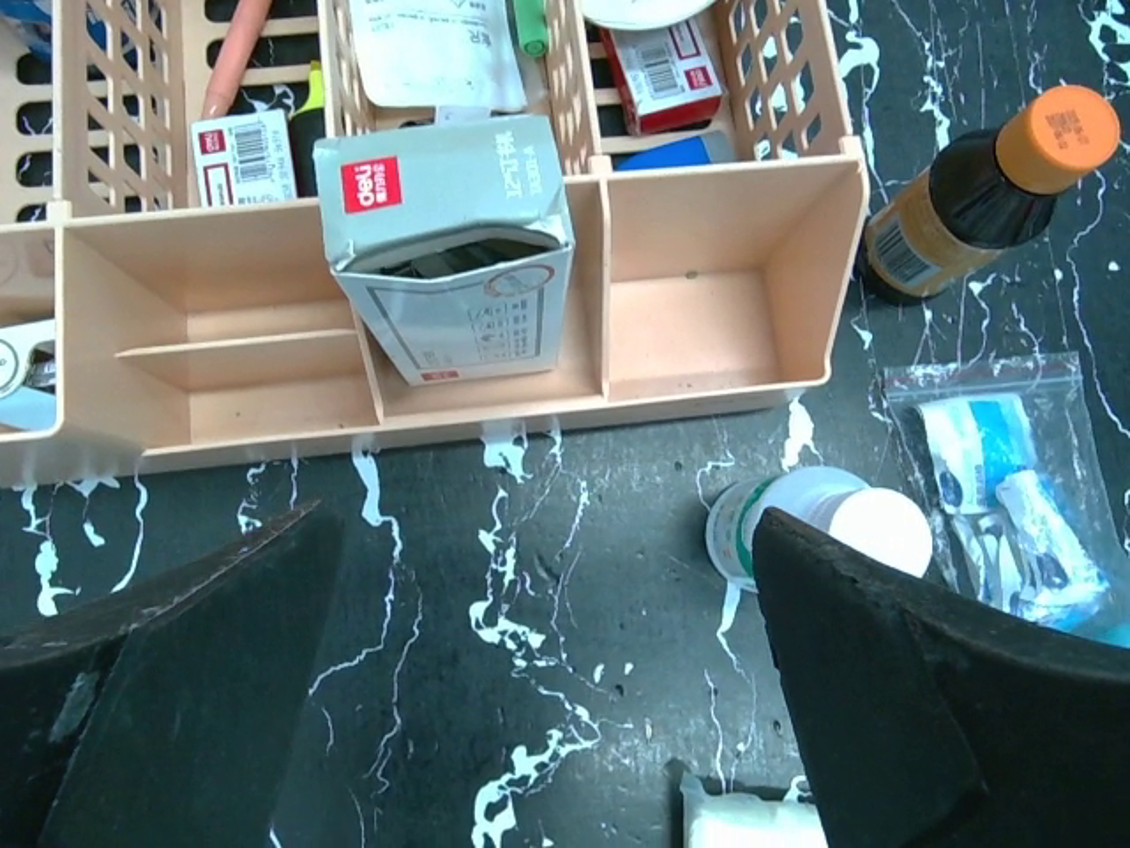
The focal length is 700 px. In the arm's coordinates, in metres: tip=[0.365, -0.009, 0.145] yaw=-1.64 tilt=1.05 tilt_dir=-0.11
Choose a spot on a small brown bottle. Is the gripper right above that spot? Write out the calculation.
Small brown bottle: at (982, 198)
Where the gripper would land: (526, 535)
Gap right in the picture ~ 0.151 m
Gap up in the picture ~ 0.110 m
Picture right, in the arm's axes = (cos(yaw), sin(yaw)) = (cos(-1.64), sin(-1.64)) = (-0.069, -0.998)
Picture up, in the arm's axes = (-sin(yaw), cos(yaw)) = (0.998, -0.069)
Move = gap right * picture right + gap up * picture up = 0.151 * (-0.069, -0.998) + 0.110 * (0.998, -0.069) = (0.099, -0.158) m
Goal = tip + move = (0.365, -0.009) + (0.099, -0.158) = (0.464, -0.167) m
Length of the move = sqrt(0.099**2 + (-0.158)**2) = 0.186 m
Lined up (within 0.02 m)? 0.186 >= 0.02, so no
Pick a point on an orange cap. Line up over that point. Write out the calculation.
Orange cap: at (1065, 133)
Where the gripper would land: (526, 535)
Gap right in the picture ~ 0.160 m
Gap up in the picture ~ 0.117 m
Picture right, in the arm's axes = (cos(yaw), sin(yaw)) = (cos(-1.64), sin(-1.64)) = (-0.069, -0.998)
Picture up, in the arm's axes = (-sin(yaw), cos(yaw)) = (0.998, -0.069)
Move = gap right * picture right + gap up * picture up = 0.160 * (-0.069, -0.998) + 0.117 * (0.998, -0.069) = (0.106, -0.168) m
Goal = tip + move = (0.365, -0.009) + (0.106, -0.168) = (0.471, -0.177) m
Length of the move = sqrt(0.106**2 + (-0.168)**2) = 0.199 m
Lined up before the move (within 0.02 m)? 0.199 >= 0.02, so no
